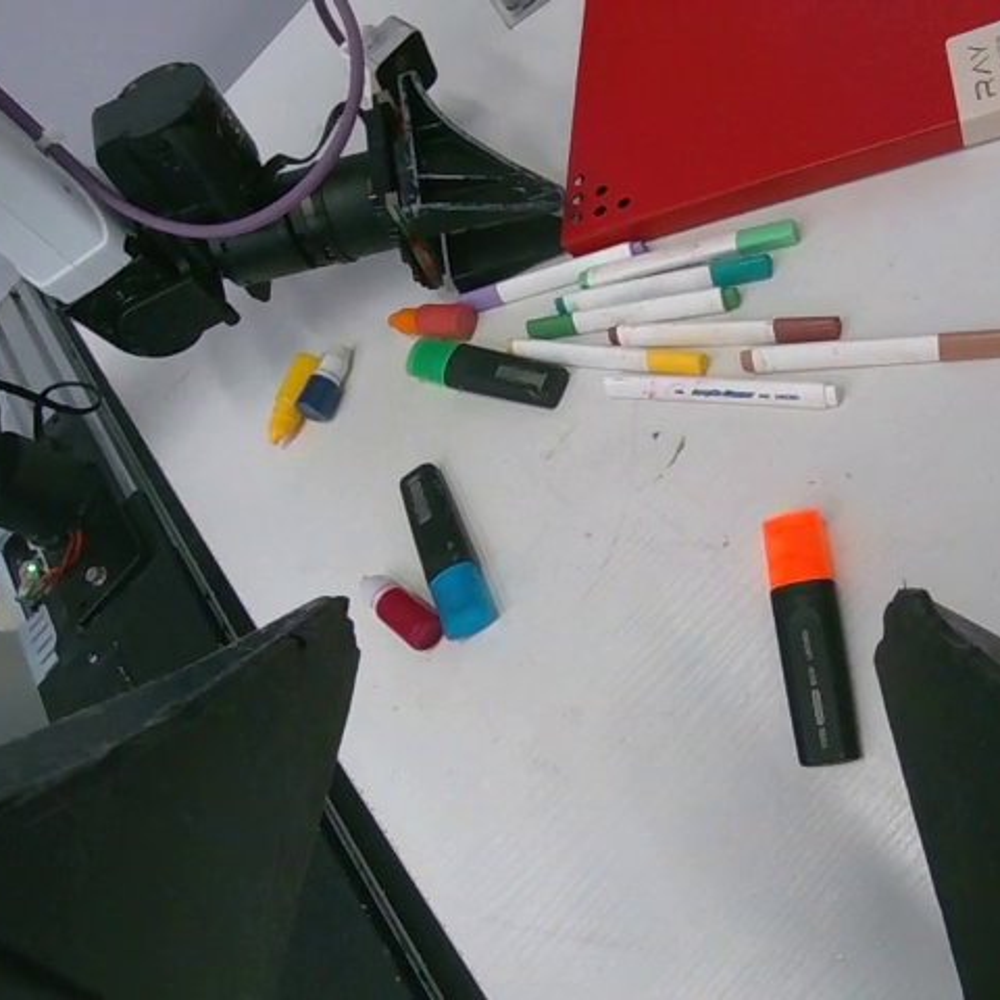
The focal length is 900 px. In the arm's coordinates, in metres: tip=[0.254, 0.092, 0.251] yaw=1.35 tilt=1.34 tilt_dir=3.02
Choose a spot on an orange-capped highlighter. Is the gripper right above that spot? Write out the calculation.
Orange-capped highlighter: pixel (803, 592)
Where the gripper would land: (881, 791)
Gap right in the picture ≈ -0.018 m
Gap up in the picture ≈ 0.078 m
Picture right, in the arm's axes = (cos(yaw), sin(yaw)) = (cos(1.35), sin(1.35)) = (0.219, 0.976)
Picture up, in the arm's axes = (-sin(yaw), cos(yaw)) = (-0.976, 0.219)
Move = gap right × picture right + gap up × picture up = -0.018 × (0.219, 0.976) + 0.078 × (-0.976, 0.219) = (-0.080, 0.000) m
Goal = tip + move = (0.254, 0.092) + (-0.080, 0.000) = (0.174, 0.092) m
Distance to move = √((-0.080)² + 0.000²) = 0.080 m
Lined up (within 0.02 m)? 0.080 ≥ 0.02, so no
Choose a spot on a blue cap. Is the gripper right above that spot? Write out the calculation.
Blue cap: pixel (459, 588)
Where the gripper would land: (881, 791)
Gap right in the picture ≈ -0.191 m
Gap up in the picture ≈ 0.107 m
Picture right, in the arm's axes = (cos(yaw), sin(yaw)) = (cos(1.35), sin(1.35)) = (0.219, 0.976)
Picture up, in the arm's axes = (-sin(yaw), cos(yaw)) = (-0.976, 0.219)
Move = gap right × picture right + gap up × picture up = -0.191 × (0.219, 0.976) + 0.107 × (-0.976, 0.219) = (-0.146, -0.163) m
Goal = tip + move = (0.254, 0.092) + (-0.146, -0.163) = (0.108, -0.071) m
Distance to move = √((-0.146)² + (-0.163)²) = 0.219 m
Lined up (within 0.02 m)? 0.219 ≥ 0.02, so no
